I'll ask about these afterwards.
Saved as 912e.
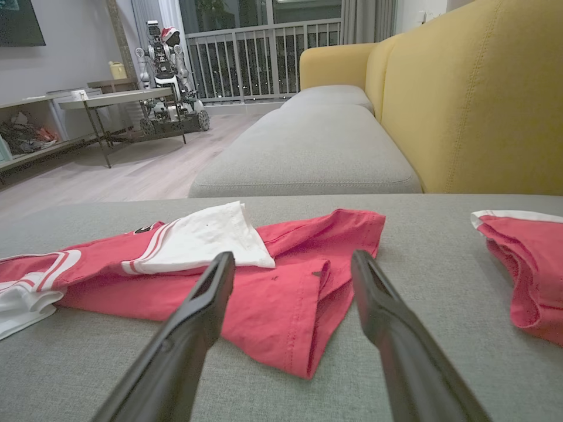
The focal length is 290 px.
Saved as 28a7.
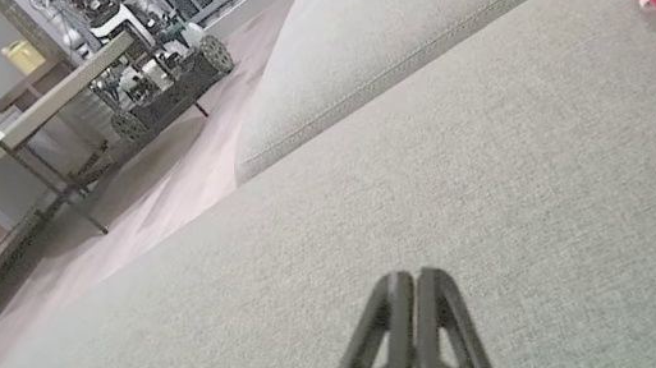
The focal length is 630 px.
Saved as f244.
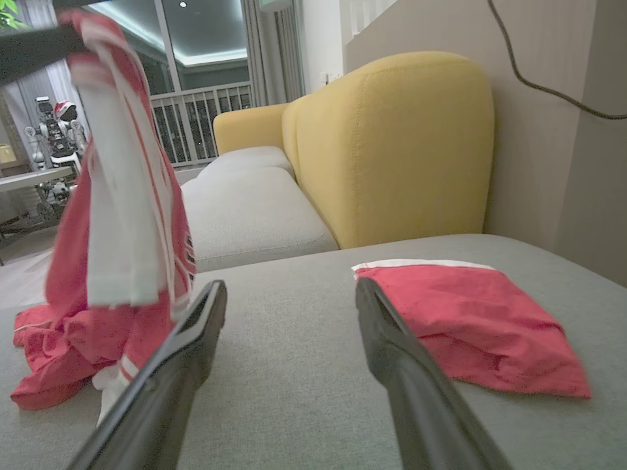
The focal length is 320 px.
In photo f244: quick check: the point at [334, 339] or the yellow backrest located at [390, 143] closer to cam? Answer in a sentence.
Comparing the point at [334, 339] with the yellow backrest located at [390, 143], the nearer to the camera is the point at [334, 339].
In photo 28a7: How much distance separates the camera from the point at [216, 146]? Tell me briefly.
The point at [216, 146] sits 2.383 m from the camera.
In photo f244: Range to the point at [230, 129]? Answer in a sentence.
The point at [230, 129] has a depth from the camera of 2.867 m.
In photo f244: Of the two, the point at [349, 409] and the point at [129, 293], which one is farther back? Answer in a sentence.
For the point at [349, 409] versus the point at [129, 293], the deeper object is the point at [349, 409].
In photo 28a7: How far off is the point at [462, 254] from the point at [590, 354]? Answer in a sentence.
The 3D distance between the point at [590, 354] and the point at [462, 254] comes to 0.081 m.
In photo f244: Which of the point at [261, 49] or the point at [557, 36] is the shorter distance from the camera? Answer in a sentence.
Weighing the point at [261, 49] against the point at [557, 36] for camera distance, the nearer is the point at [557, 36].
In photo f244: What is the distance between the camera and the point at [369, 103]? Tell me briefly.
The camera depth at the point at [369, 103] is 0.633 m.
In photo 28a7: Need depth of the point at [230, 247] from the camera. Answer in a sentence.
The point at [230, 247] lies at roughly 0.442 m from the camera.
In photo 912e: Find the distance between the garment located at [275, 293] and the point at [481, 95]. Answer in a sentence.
The distance from the garment located at [275, 293] to the point at [481, 95] is 0.527 m.
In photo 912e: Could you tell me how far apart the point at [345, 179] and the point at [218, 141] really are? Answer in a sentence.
Between the point at [345, 179] and the point at [218, 141], the distance is 2.195 m.
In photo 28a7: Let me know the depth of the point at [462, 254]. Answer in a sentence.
From where the picture was taken, the point at [462, 254] is about 0.267 m away.
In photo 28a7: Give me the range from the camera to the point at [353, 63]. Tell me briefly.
The depth of the point at [353, 63] is 0.725 m.
